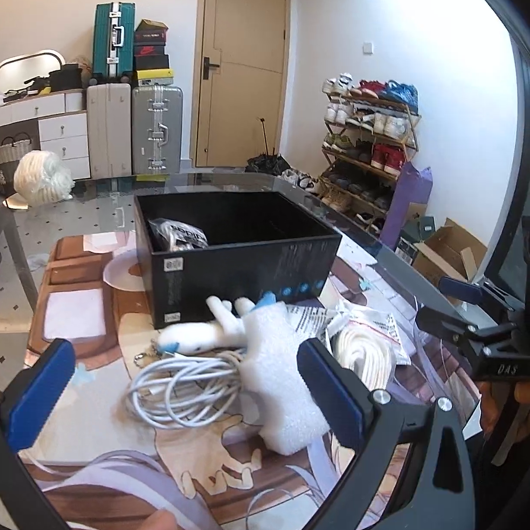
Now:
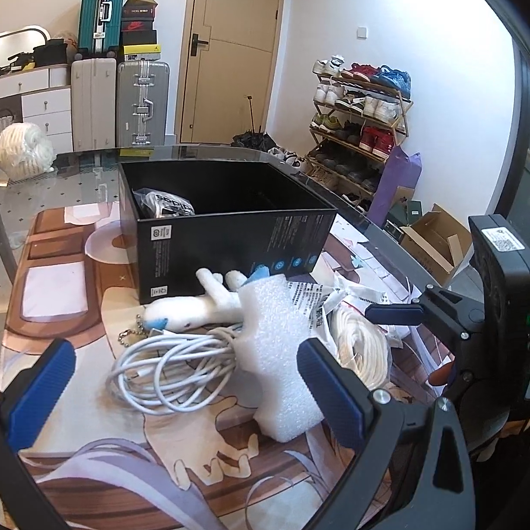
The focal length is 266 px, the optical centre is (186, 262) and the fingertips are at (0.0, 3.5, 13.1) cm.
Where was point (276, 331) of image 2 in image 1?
[277, 354]
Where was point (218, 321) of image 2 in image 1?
[226, 345]
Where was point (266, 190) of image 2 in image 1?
[276, 219]
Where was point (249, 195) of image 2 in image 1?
[260, 223]
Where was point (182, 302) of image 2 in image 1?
[193, 327]
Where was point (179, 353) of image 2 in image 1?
[189, 374]
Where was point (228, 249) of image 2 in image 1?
[237, 277]
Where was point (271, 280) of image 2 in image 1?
[273, 307]
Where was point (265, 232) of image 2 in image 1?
[272, 261]
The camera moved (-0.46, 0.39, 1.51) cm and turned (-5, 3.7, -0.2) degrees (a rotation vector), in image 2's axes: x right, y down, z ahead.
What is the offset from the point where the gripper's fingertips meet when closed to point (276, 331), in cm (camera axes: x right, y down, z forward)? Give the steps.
Match in image 1: (277, 354)
Lens distortion: too large to triangulate
Estimated depth ≈ 12.7 cm
Right of the camera ≈ 4.6 cm
Down from the camera ≈ 3.5 cm
Offset = (right, down, depth) - fingertips = (4.6, 3.5, 12.7) - (0.0, 3.5, 13.1) = (4.6, 0.0, -0.4) cm
Is that point where the fingertips would close? maybe
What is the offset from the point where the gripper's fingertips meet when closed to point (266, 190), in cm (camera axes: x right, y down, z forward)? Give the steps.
Match in image 1: (276, 219)
Lens distortion: small
Corrected for the turn = (276, 219) rotated by (5, -3.7, 0.2) degrees = (259, 196)
Disparity in x = 259 - 266 = -7 px, too small to triangulate
Estimated depth ≈ 30.1 cm
Right of the camera ≈ 9.6 cm
Down from the camera ≈ -8.7 cm
Offset = (right, down, depth) - fingertips = (9.6, -8.7, 30.1) - (0.0, 3.5, 13.1) = (9.6, -12.2, 17.0) cm
Is that point where the fingertips would close? no
